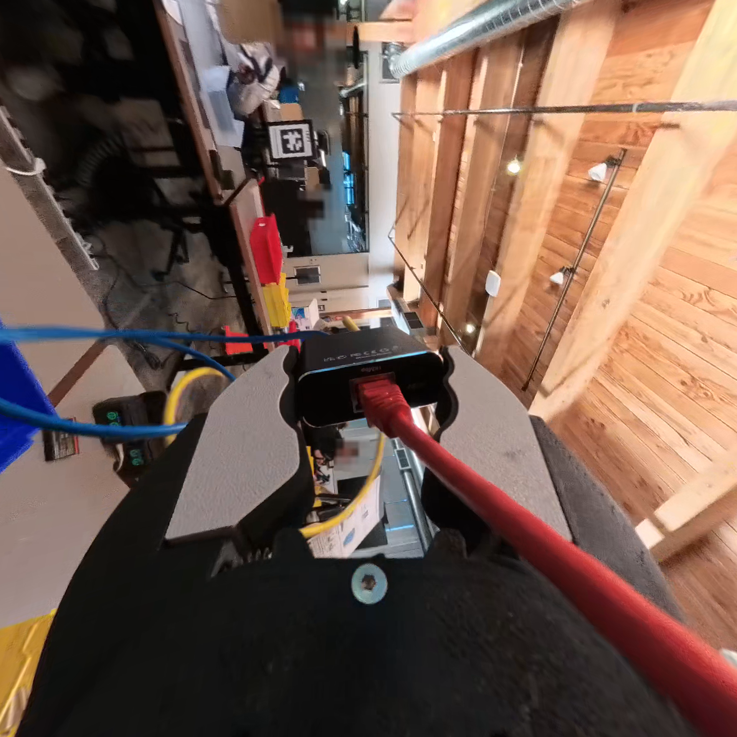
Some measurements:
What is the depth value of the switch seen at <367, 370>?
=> 11 cm
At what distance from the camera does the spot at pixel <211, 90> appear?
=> 126 cm
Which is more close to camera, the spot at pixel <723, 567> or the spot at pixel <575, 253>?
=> the spot at pixel <723, 567>
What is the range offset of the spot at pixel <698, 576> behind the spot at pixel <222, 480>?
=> 205 cm
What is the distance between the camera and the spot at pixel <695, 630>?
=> 217 cm
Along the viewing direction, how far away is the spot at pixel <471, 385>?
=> 10 cm
